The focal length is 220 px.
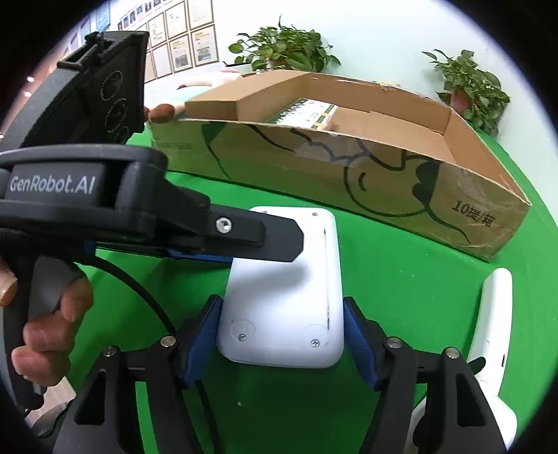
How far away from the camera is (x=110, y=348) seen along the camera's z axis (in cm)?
6.2

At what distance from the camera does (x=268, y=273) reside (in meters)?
0.121

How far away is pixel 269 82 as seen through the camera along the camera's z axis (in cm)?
20.2

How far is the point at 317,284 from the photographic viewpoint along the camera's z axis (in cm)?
11.6

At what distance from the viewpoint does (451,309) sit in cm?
11.4

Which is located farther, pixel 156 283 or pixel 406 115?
pixel 406 115

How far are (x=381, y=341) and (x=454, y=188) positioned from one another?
11.7 centimetres

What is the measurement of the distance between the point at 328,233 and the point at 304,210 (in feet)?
0.082

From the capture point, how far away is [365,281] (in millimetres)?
134

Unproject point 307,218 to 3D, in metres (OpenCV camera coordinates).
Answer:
(0.017, -0.015, 0.142)

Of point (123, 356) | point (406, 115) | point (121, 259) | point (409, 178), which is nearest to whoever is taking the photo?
point (123, 356)

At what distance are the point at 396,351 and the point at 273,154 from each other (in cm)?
15.1

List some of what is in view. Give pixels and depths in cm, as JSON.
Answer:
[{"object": "open cardboard box", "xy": [349, 182], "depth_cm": 14.9}, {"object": "green-and-white packet", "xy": [307, 113], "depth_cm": 22.4}, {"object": "plush toy", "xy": [205, 83], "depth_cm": 19.7}]

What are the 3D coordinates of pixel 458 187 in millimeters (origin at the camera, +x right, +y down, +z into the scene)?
(123, -37, 109)

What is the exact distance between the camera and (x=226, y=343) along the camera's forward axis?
0.334 ft

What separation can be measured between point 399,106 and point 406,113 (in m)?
0.020

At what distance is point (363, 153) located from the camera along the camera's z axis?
0.418 feet

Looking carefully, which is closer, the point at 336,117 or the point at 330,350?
the point at 330,350
